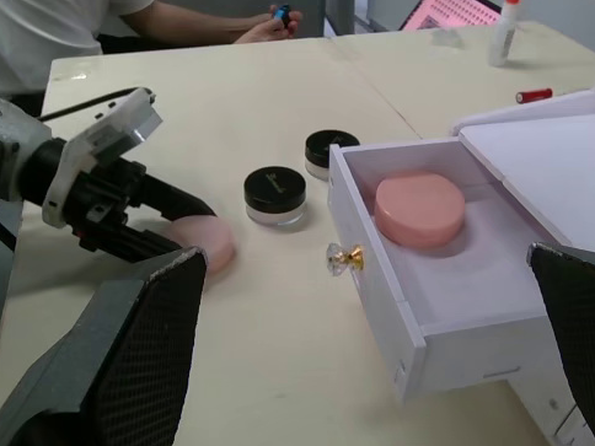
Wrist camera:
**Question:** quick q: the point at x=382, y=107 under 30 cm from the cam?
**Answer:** nope

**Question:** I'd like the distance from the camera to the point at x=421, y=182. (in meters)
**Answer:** Close to 0.30 m.

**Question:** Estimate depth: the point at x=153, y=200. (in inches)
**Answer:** It's roughly 16 in from the lens.

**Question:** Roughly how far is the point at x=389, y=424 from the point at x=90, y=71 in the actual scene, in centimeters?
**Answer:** 63 cm

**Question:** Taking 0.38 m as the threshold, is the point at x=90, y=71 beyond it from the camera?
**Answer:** yep

